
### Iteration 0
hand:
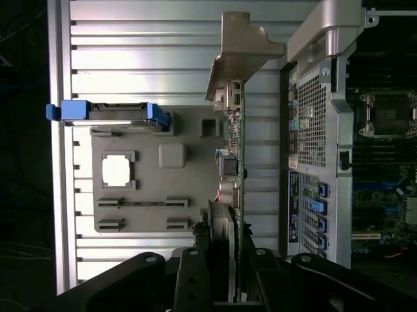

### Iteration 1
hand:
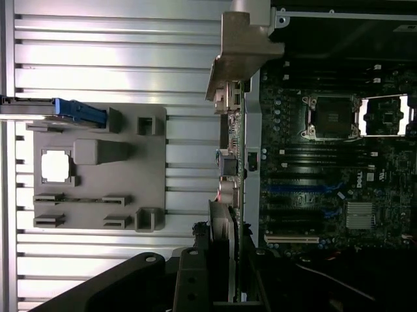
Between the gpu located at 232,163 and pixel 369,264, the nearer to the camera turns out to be the gpu located at 232,163.
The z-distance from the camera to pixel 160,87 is 16.8 inches.
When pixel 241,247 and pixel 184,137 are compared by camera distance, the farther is pixel 184,137.
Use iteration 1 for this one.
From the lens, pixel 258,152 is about 10.4 inches away.
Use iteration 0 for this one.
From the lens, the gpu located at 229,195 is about 5.9 inches away.
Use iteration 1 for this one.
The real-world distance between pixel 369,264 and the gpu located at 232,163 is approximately 14.2 inches.
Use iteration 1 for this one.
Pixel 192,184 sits 17.1 inches from the camera.
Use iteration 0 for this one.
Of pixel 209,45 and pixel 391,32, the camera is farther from pixel 209,45.
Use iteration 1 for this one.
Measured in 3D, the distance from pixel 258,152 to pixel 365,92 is 10.5 inches.
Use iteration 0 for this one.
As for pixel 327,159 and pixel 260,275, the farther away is pixel 327,159.
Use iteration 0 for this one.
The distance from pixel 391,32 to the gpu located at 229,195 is 12.6 inches.
